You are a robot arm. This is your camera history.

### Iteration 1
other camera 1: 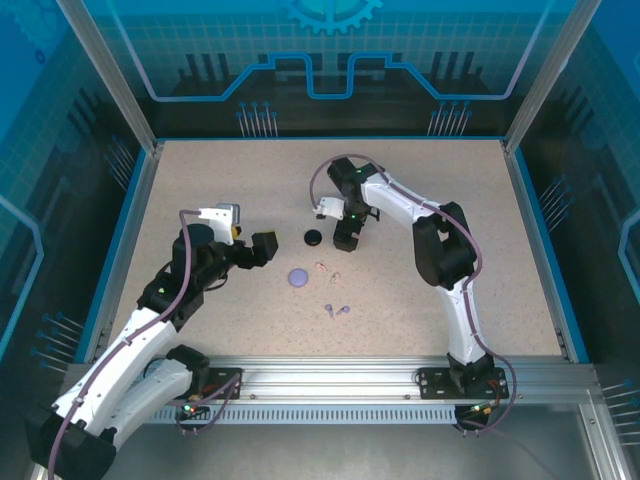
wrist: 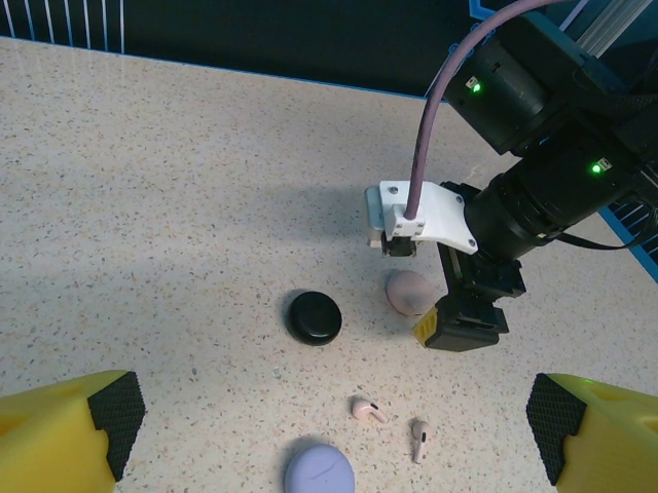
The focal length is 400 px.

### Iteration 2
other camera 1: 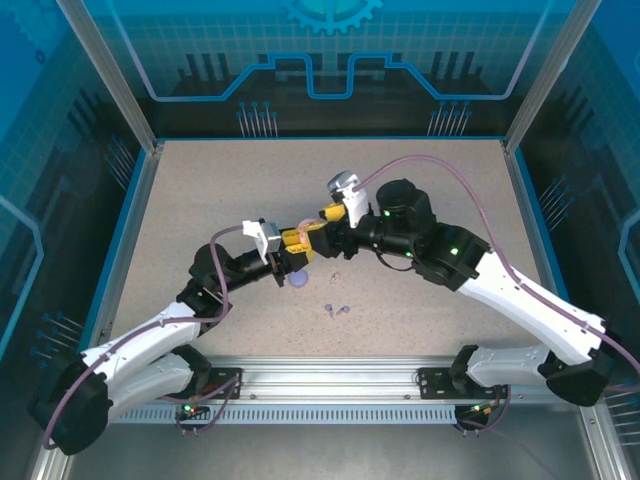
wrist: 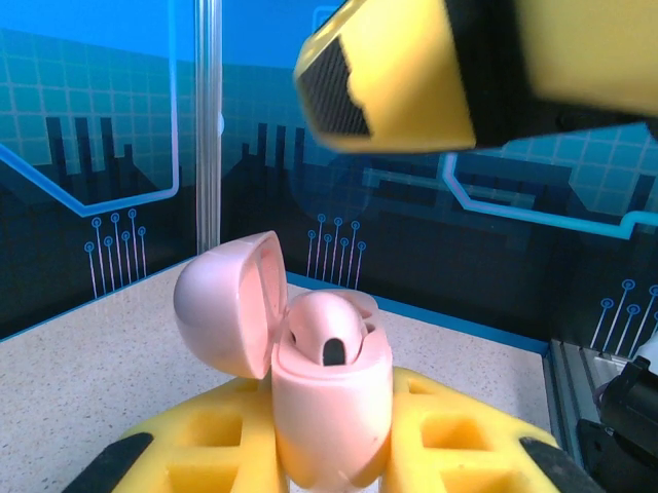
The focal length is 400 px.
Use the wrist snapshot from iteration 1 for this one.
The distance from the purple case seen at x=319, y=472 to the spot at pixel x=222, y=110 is forty-one centimetres.
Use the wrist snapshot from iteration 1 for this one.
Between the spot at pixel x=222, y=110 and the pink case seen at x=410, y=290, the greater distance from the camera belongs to the spot at pixel x=222, y=110.
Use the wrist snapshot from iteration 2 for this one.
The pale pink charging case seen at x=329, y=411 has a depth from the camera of six centimetres.
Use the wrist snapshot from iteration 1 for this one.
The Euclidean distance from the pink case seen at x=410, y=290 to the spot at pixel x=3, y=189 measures thirty-eight centimetres.
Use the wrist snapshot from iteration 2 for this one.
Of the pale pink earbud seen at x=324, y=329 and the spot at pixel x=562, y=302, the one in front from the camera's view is the pale pink earbud seen at x=324, y=329.
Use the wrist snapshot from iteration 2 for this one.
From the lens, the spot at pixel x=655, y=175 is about fifty-seven centimetres away.
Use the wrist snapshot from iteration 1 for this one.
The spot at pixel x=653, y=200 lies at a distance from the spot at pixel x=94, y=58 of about fifty-five centimetres.
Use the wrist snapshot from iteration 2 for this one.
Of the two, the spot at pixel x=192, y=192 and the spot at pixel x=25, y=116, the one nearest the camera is the spot at pixel x=25, y=116.
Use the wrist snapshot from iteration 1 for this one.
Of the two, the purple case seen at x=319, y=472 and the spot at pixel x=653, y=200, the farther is the purple case seen at x=319, y=472.
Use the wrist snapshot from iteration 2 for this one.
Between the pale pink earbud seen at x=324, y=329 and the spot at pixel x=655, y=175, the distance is seventy-one centimetres.
